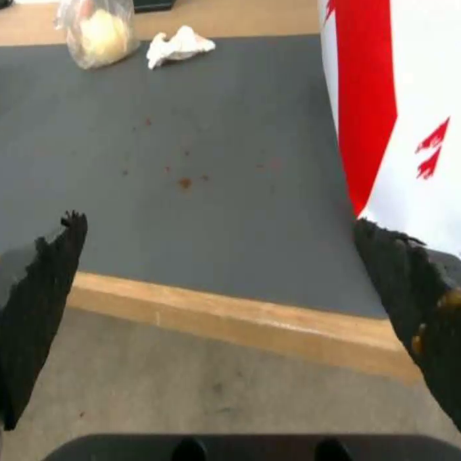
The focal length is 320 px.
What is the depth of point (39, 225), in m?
0.273
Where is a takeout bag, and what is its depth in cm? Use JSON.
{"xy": [416, 58], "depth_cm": 14.2}
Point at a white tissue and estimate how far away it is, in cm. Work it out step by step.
Position in the image: (186, 43)
Edge pixels: (147, 53), (202, 36)
Size in the image = sqrt((202 - 147)**2 + (53 - 36)**2) = 58 px
True size ~ 8.4 cm
Distance from the camera = focal length * true size / size in the image = 320 * 8.4 / 58 = 46.3 cm
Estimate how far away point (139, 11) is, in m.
0.646
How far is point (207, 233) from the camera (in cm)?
24.9
